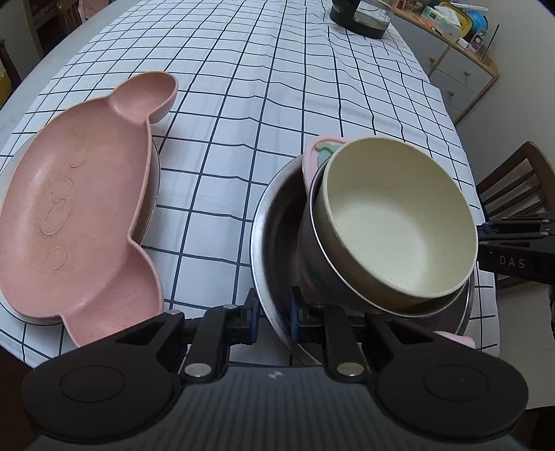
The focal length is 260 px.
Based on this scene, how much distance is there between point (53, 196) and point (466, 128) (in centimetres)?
142.2

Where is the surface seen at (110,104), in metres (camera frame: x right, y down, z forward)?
(-0.152, -0.117, 0.185)

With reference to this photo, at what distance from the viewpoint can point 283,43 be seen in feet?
1.13

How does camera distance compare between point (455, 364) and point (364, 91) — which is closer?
point (455, 364)

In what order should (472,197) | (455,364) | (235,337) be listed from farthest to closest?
(472,197)
(235,337)
(455,364)

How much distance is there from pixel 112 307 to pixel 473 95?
137.6 centimetres

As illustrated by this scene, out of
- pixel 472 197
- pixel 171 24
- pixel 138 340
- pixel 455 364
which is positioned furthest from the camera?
pixel 171 24

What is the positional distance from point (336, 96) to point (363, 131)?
0.211 feet

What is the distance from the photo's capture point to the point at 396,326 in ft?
0.26

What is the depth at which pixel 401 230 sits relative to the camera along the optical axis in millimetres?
171

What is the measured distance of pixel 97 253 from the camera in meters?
0.16

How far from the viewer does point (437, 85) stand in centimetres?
81.7

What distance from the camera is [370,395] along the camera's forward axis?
0.05 meters

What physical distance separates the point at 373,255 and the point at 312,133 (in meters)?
0.17

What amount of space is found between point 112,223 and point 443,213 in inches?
9.56

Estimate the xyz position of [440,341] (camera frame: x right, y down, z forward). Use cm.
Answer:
(5.2, 3.5, 6.3)

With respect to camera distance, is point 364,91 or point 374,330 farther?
point 364,91

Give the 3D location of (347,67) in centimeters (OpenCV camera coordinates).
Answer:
(11.9, -26.6, 34.9)

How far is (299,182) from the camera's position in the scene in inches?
6.91

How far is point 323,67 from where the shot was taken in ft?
1.08

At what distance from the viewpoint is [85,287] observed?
0.15 m

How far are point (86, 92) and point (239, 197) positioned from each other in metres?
0.27

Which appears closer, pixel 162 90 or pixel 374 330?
pixel 374 330
